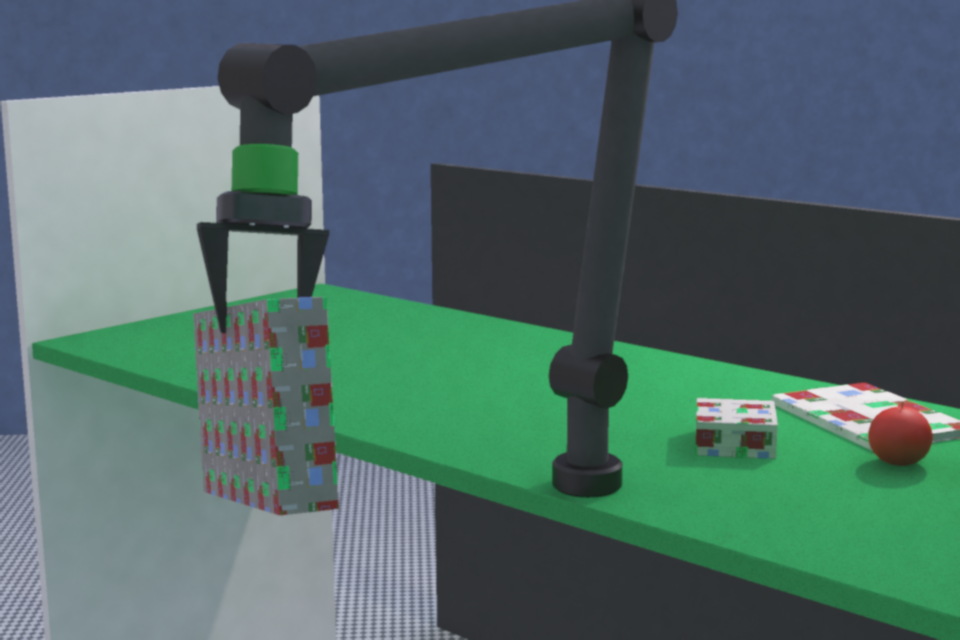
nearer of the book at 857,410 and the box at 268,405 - the box
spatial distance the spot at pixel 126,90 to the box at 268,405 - 382 cm
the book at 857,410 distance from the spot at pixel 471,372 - 62 cm
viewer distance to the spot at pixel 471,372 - 231 cm
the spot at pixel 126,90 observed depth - 482 cm
